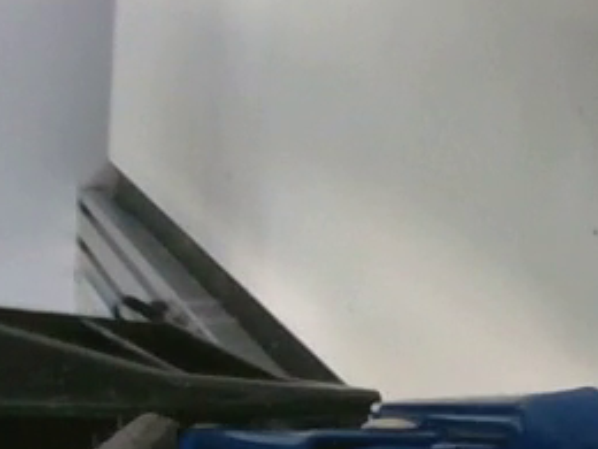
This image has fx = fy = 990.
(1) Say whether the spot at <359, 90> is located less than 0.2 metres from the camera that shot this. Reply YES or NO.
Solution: NO
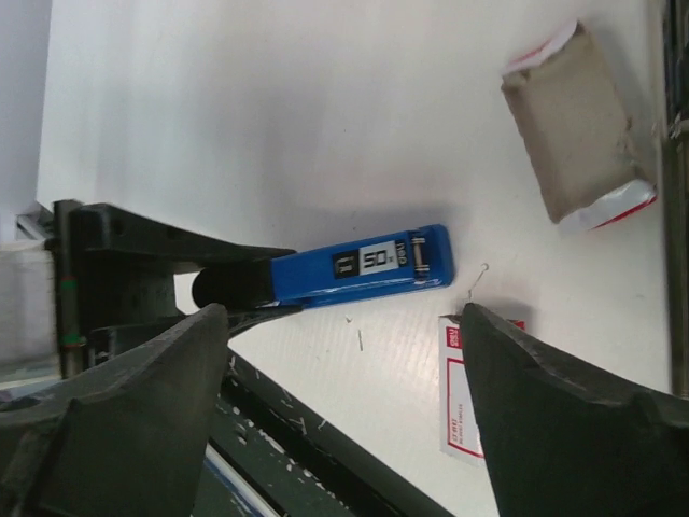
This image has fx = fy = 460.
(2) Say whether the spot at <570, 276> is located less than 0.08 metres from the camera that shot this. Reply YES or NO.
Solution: NO
